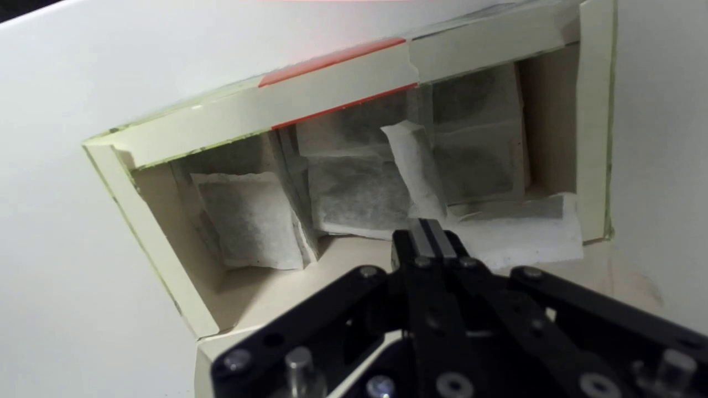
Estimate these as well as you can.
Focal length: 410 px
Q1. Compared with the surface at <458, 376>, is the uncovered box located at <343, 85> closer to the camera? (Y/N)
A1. N

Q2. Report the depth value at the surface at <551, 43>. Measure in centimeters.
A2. Around 16.9 cm.

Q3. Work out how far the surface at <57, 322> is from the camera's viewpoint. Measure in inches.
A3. That's 14.7 in.

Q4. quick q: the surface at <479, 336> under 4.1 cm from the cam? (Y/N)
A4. N

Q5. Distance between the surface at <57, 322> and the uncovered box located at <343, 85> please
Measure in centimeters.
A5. They're about 37.2 cm apart.

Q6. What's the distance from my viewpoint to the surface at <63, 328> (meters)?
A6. Looks like 0.377 m.

